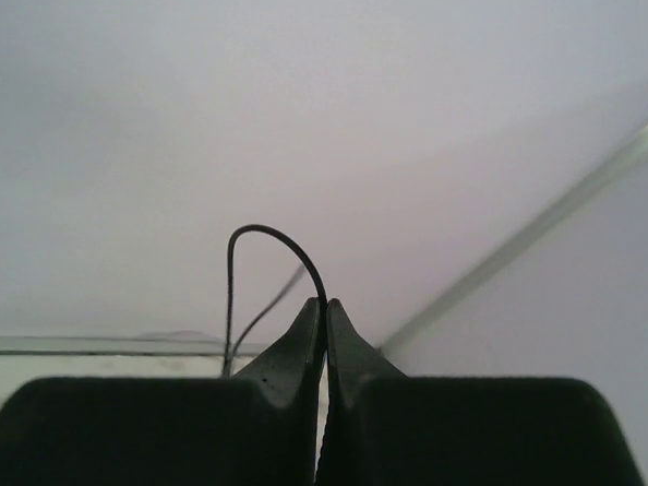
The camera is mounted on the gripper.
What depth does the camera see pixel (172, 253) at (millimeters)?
612
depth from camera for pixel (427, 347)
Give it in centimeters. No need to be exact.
105
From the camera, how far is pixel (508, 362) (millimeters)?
891
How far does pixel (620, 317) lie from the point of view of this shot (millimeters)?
756
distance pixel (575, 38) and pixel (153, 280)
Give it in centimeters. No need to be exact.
67
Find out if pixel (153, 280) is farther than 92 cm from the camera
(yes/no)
No
